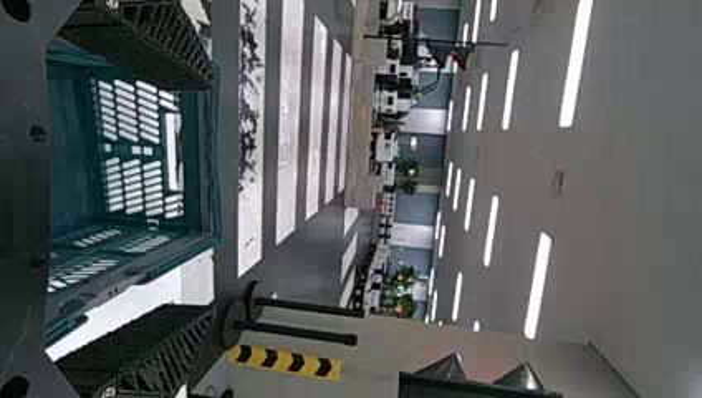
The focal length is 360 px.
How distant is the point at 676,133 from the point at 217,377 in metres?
3.28

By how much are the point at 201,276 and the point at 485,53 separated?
8210 millimetres

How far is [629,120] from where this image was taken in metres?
2.64

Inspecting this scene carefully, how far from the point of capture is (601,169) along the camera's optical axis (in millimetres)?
2956

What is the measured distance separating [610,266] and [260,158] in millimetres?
2787

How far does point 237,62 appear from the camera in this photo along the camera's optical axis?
7.385 ft

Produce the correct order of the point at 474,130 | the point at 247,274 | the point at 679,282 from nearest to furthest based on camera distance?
the point at 679,282
the point at 247,274
the point at 474,130

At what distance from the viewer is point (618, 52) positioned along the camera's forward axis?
2.87 meters

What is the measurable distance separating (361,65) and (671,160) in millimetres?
5234

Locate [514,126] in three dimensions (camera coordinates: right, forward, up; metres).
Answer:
(2.553, 5.607, 1.104)

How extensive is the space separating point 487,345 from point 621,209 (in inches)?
56.13

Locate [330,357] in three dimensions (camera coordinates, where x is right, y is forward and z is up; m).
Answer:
(-0.146, 2.505, -1.121)

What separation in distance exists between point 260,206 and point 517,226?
12.094 ft

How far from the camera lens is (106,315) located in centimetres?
46.4

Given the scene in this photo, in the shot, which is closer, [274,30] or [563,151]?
[274,30]

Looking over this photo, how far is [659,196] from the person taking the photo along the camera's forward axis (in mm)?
2250

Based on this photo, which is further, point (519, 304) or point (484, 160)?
point (484, 160)

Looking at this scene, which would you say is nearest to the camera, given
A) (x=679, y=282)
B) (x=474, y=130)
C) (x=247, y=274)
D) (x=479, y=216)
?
(x=679, y=282)

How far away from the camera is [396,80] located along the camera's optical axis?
8905 mm

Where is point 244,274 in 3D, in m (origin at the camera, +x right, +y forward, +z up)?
(-0.794, 2.660, -0.573)

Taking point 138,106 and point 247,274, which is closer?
point 138,106

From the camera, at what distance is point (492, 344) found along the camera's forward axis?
277.8cm

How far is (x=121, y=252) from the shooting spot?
1.135 ft
